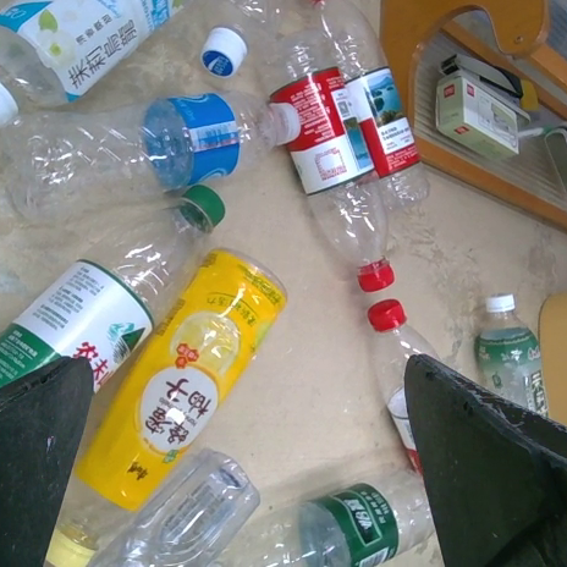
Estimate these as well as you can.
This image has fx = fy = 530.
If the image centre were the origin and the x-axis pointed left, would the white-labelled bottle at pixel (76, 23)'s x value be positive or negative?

Positive.

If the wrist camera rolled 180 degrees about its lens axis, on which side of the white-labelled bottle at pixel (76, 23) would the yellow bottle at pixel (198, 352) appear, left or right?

Left.

